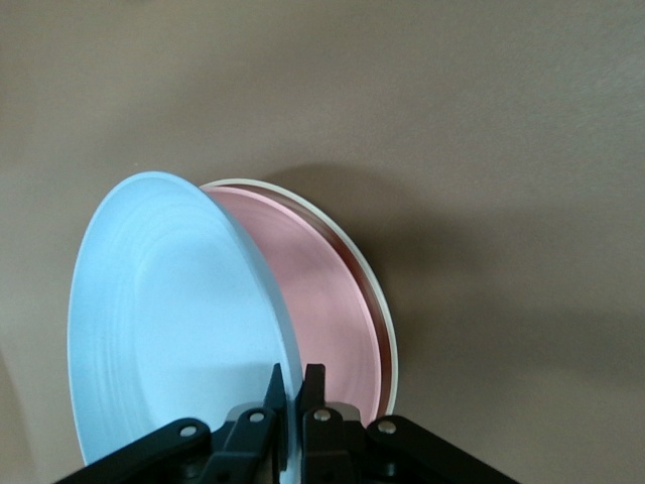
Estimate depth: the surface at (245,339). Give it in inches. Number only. 7.9
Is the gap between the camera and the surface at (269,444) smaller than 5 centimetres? no
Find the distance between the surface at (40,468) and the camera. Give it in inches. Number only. 19.2
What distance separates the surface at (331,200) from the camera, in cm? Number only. 21.9
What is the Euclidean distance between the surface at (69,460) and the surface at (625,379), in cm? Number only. 54.0
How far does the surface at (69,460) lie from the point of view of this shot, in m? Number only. 0.443
